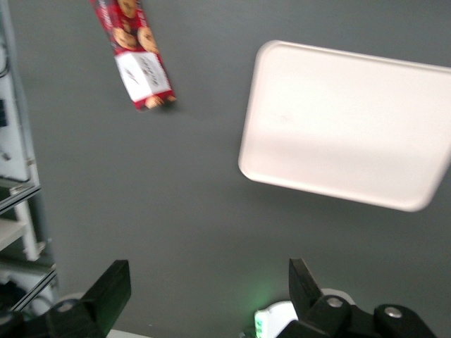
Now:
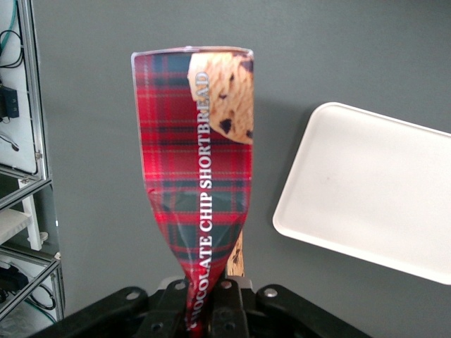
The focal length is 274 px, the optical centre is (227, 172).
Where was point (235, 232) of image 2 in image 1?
moved
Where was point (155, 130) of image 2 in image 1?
moved
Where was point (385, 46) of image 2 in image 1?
out of view
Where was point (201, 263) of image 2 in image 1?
moved
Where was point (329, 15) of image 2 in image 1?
out of view
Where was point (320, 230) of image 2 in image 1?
[284, 171]
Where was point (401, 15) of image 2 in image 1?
out of view
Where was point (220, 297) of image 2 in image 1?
on the gripper
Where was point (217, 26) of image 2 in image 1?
out of view
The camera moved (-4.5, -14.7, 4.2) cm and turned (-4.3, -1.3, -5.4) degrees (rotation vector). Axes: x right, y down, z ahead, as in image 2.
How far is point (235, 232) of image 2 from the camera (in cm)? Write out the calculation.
In image 1: it moved, so can't triangulate
Depth by eye ~ 11.0 cm
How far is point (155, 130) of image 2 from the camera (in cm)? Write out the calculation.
In image 1: it moved, so can't triangulate
Depth by eye ~ 10.0 cm
